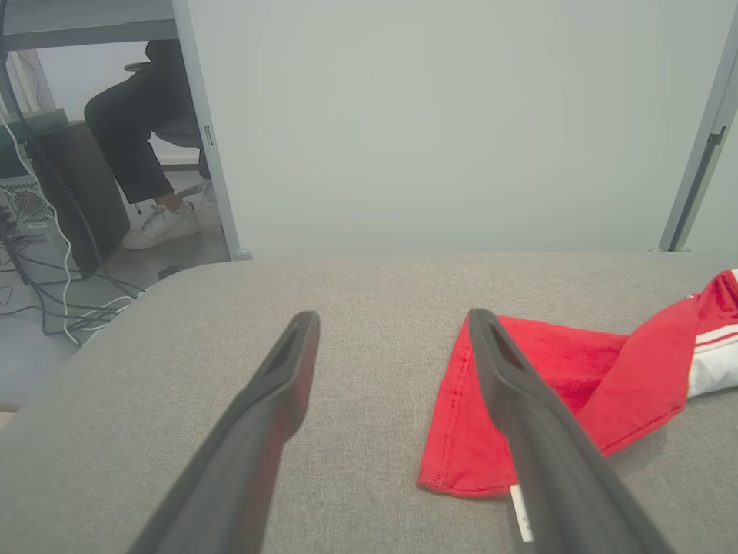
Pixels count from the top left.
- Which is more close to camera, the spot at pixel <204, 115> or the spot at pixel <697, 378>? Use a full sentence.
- For the spot at pixel <204, 115> versus the spot at pixel <697, 378>, closer to the camera is the spot at pixel <697, 378>.
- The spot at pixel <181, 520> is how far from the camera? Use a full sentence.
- Along the camera's viewing axis, the spot at pixel <181, 520> is 5.3 centimeters out.
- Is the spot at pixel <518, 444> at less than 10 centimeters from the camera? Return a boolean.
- True
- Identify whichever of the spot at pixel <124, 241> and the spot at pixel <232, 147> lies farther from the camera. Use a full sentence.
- Between the spot at pixel <124, 241> and the spot at pixel <232, 147>, the object deeper in the scene is the spot at pixel <124, 241>.
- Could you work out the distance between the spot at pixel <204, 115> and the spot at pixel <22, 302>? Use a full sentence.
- As the crow flies, the spot at pixel <204, 115> to the spot at pixel <22, 302> is 101.0 centimeters.
